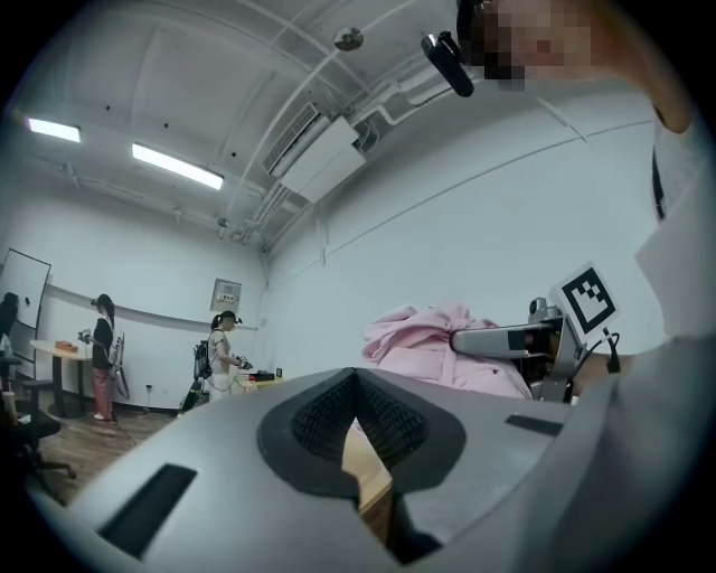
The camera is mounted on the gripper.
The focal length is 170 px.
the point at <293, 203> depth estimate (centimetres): 241.7
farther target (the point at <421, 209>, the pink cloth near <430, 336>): point at <421, 209>
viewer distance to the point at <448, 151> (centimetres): 118.1
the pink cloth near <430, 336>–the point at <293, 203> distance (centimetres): 282.8
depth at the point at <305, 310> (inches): 77.9
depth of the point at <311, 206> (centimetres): 240.0
